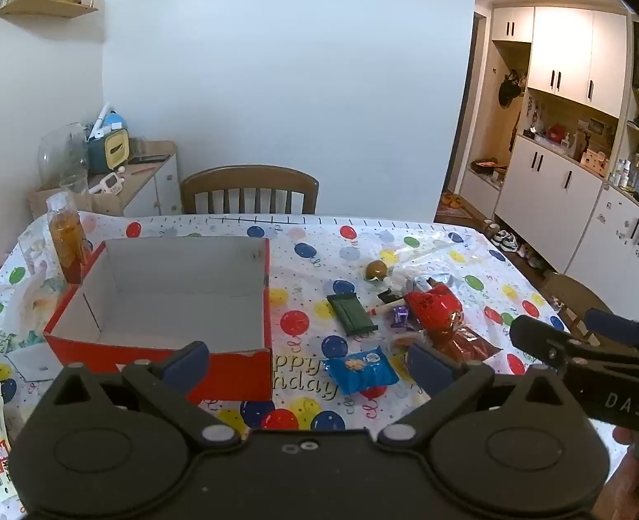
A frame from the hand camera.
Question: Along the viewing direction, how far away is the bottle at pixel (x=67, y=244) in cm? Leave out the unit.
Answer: 39.2

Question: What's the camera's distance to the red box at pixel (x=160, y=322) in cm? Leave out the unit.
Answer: 42.3

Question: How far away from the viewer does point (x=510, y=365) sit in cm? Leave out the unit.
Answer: 41.4

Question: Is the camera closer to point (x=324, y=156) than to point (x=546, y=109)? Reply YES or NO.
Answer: YES.

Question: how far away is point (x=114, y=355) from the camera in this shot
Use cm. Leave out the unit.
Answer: 26.0

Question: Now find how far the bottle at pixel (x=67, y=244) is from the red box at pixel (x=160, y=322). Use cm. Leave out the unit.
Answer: 22.3

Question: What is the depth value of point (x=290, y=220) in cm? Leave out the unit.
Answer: 72.6

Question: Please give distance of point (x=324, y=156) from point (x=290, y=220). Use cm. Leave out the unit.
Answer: 68.5

